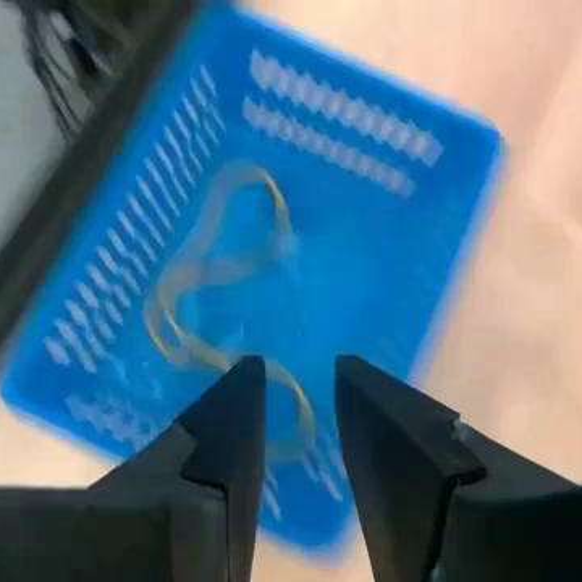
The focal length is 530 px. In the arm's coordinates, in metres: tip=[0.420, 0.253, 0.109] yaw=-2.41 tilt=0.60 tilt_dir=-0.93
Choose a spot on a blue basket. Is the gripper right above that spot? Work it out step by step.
Blue basket: at (379, 160)
Going straight down, the gripper lands at: (266, 406)
Gap right in the picture: about 0.043 m
Gap up in the picture: about 0.094 m
Picture right, in the arm's axes = (cos(yaw), sin(yaw)) = (cos(-2.41), sin(-2.41)) = (-0.744, -0.668)
Picture up, in the arm's axes = (-sin(yaw), cos(yaw)) = (0.668, -0.744)
Move = gap right * picture right + gap up * picture up = 0.043 * (-0.744, -0.668) + 0.094 * (0.668, -0.744) = (0.031, -0.099) m
New position = tip + move = (0.420, 0.253) + (0.031, -0.099) = (0.451, 0.154) m
Distance to move = sqrt(0.031^2 + (-0.099)^2) = 0.104 m
Lined up (within 0.02 m)? 0.104 >= 0.02, so no
